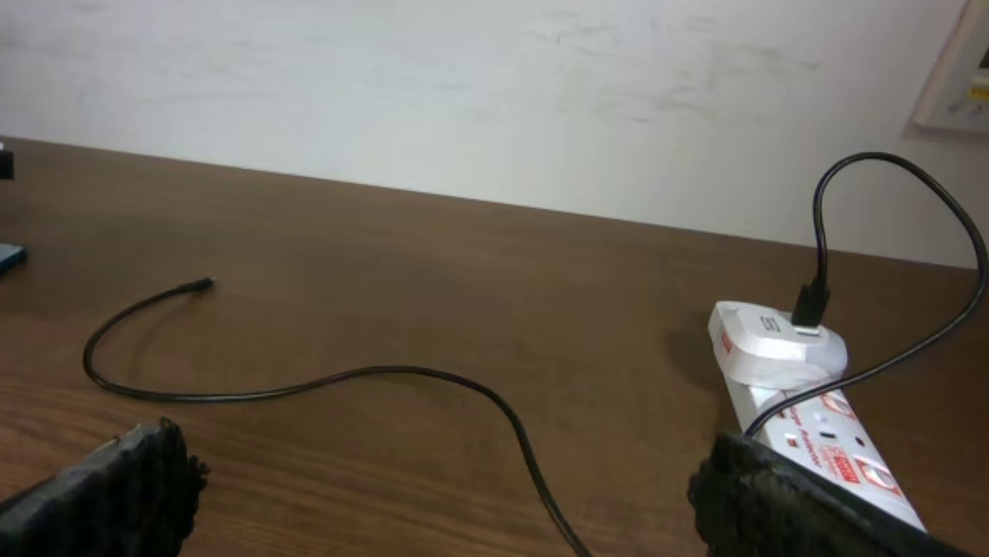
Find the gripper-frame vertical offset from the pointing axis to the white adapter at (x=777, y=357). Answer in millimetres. It's 121 millimetres down in the gripper's frame.
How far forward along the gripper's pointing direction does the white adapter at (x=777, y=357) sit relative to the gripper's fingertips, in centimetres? About 20.1 centimetres along the axis.
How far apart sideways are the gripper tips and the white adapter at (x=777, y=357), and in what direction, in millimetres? About 196 millimetres to the right, I think.
